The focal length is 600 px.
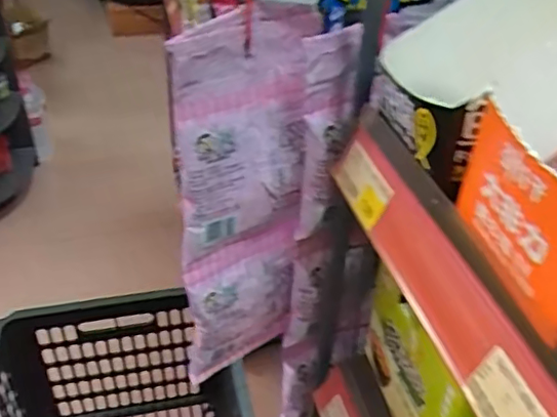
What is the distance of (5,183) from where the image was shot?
2.070 meters

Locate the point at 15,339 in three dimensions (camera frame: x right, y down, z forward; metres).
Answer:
(-0.398, 0.199, 0.908)

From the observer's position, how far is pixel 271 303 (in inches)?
21.34

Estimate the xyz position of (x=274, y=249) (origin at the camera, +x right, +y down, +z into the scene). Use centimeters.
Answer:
(-0.4, 3.5, 52.3)

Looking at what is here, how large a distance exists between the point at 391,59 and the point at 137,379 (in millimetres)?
822

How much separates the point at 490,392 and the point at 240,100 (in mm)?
252

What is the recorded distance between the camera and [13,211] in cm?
212.8

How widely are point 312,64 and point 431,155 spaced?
0.122 metres

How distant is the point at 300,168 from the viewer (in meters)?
0.466

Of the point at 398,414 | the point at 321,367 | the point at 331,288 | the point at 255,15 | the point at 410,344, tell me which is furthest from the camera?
the point at 321,367

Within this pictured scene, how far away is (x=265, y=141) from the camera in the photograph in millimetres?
439

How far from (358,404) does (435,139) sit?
1.091 ft

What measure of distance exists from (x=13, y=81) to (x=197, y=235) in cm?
201.5

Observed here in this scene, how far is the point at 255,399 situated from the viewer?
164.1cm

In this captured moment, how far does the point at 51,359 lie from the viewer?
37.01 inches

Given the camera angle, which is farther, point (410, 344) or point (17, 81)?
point (17, 81)

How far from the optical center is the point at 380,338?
20.05 inches

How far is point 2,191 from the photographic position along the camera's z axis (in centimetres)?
206.0

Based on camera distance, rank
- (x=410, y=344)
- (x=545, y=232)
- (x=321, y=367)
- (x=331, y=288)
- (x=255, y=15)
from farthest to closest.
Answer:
1. (x=321, y=367)
2. (x=331, y=288)
3. (x=410, y=344)
4. (x=255, y=15)
5. (x=545, y=232)

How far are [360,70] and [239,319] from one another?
0.236m

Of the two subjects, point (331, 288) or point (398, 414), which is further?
point (331, 288)

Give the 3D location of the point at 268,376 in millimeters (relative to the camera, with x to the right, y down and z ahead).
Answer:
(-28, 455, 1636)

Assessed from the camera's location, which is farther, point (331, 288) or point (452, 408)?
point (331, 288)
